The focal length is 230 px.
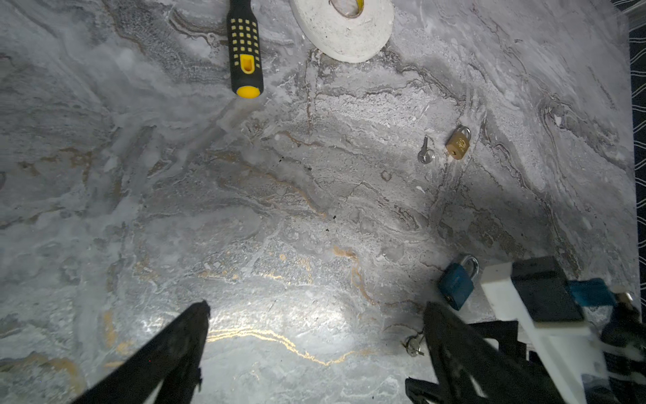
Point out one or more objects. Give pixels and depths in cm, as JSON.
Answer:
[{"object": "small loose key", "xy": [426, 152], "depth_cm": 27.0}, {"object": "blue padlock", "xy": [456, 284], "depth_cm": 25.8}]

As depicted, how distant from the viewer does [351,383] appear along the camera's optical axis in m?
0.22

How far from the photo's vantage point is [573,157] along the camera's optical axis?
395 mm

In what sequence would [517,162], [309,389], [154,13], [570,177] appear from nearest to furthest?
[154,13], [309,389], [517,162], [570,177]

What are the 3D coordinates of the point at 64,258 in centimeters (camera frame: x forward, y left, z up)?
(15.1, 16.9, -4.3)

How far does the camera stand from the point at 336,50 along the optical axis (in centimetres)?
22.5

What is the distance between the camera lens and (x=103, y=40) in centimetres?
16.5

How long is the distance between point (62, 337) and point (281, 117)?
0.697 ft

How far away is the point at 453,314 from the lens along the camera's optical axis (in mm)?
81

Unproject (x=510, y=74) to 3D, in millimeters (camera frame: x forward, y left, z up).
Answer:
(345, -295, 163)

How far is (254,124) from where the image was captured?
0.658ft

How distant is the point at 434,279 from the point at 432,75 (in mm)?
234

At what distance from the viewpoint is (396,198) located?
0.25 m

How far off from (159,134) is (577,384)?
0.33 meters

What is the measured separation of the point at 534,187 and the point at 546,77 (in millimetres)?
184

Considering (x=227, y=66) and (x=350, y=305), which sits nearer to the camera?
(x=227, y=66)

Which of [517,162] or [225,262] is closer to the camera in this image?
[225,262]

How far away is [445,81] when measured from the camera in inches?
11.51
